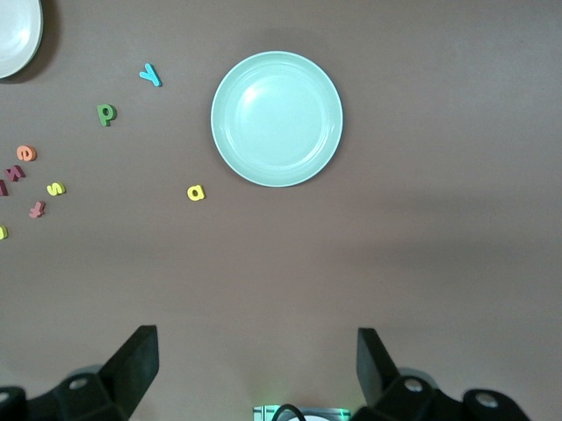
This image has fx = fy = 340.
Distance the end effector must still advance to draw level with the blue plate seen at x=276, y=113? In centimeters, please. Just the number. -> 38
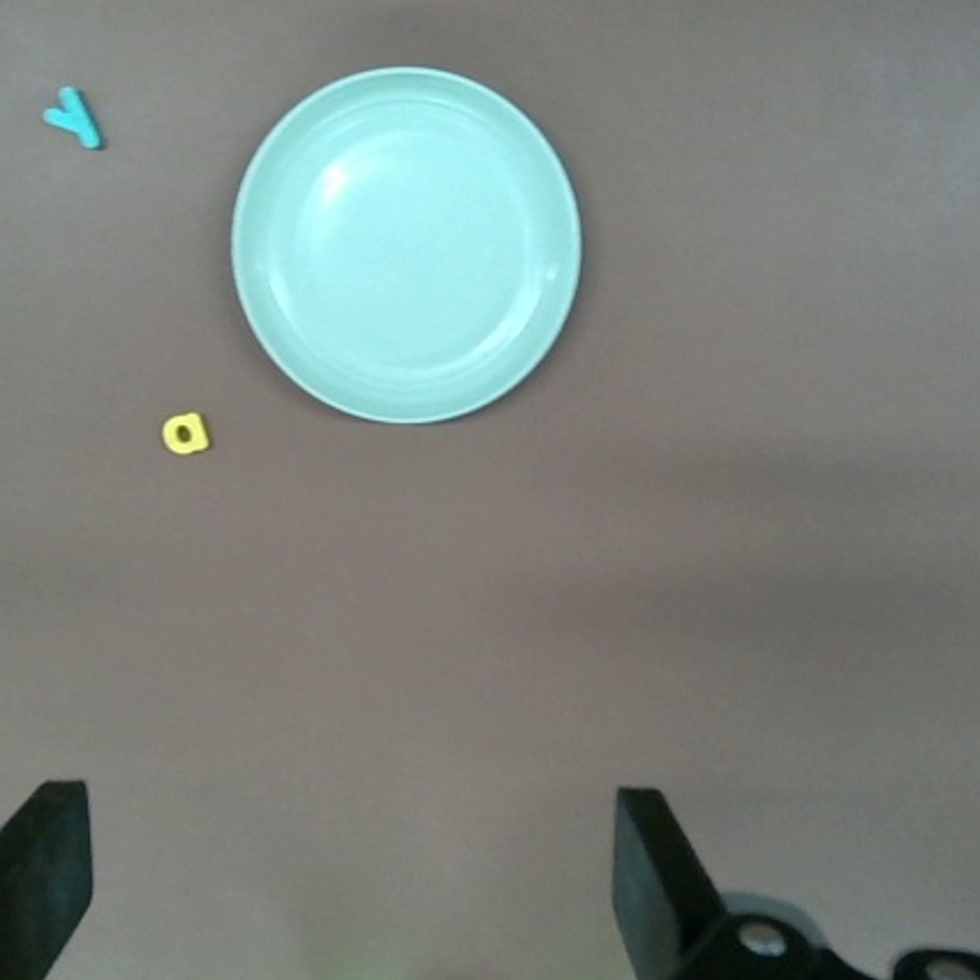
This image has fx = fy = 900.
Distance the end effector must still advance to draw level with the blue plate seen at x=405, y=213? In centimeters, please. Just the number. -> 39
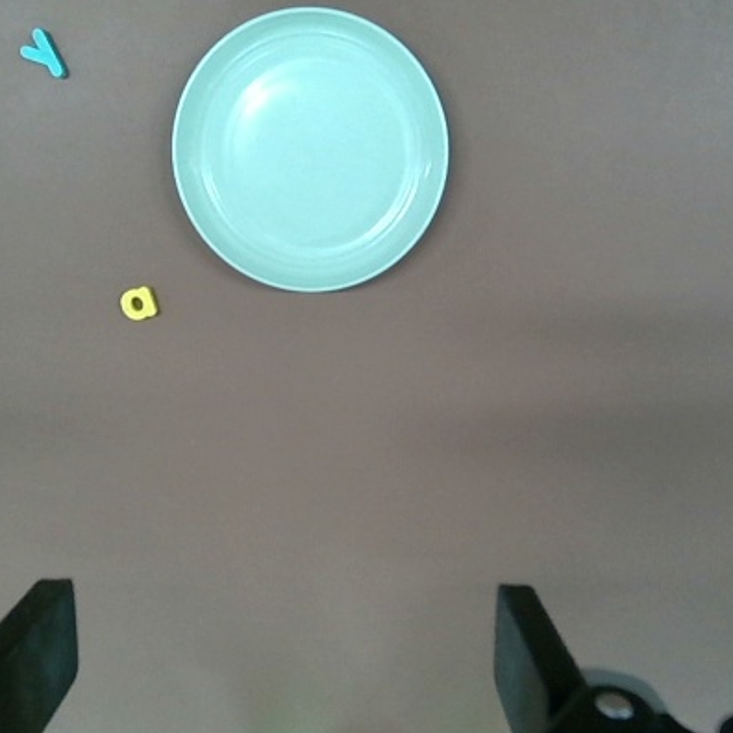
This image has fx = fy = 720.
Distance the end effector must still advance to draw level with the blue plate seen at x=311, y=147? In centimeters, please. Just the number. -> 39
